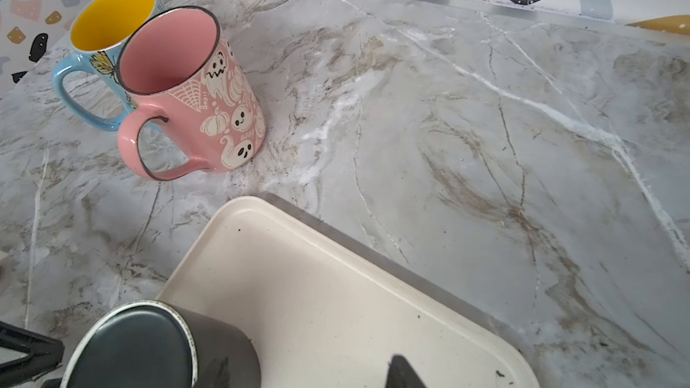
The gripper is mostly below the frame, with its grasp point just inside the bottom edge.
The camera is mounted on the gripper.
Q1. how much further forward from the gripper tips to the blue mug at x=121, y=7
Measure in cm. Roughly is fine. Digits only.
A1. 31

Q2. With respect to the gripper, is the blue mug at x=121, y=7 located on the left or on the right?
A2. left

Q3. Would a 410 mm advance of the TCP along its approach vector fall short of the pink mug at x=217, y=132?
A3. no

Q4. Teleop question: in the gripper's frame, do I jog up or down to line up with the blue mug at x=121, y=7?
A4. up

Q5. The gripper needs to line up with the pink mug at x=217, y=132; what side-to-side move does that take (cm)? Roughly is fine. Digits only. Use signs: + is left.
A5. 7

